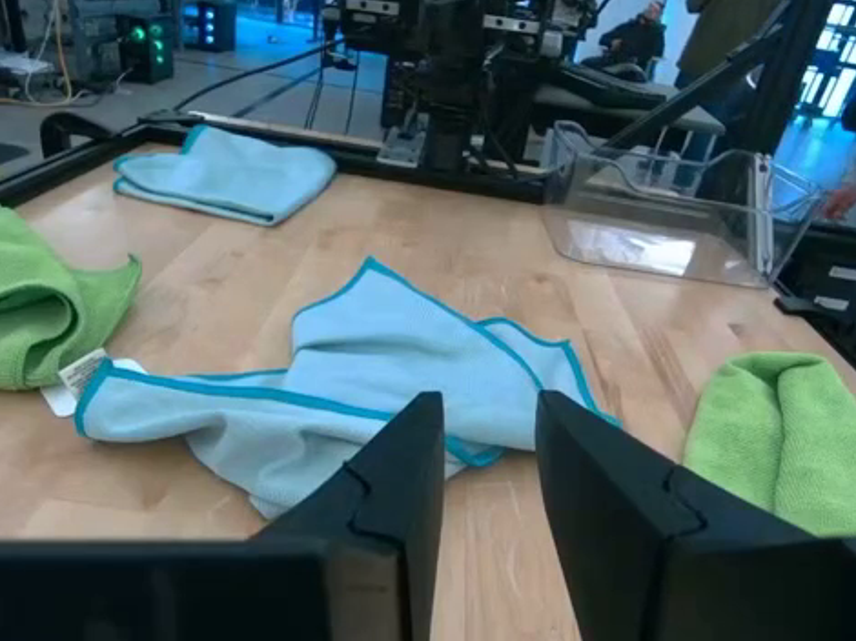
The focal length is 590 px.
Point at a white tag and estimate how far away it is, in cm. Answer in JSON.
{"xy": [62, 394], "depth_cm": 30.6}
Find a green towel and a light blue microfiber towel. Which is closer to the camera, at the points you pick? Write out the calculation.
Green towel: at (787, 447), depth ≈ 32.9 cm
Light blue microfiber towel: at (237, 177), depth ≈ 60.9 cm
Comparison: 32.9 < 60.9
Answer: green towel
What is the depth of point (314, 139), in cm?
77.8
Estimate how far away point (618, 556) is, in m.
0.070
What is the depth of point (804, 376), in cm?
38.6
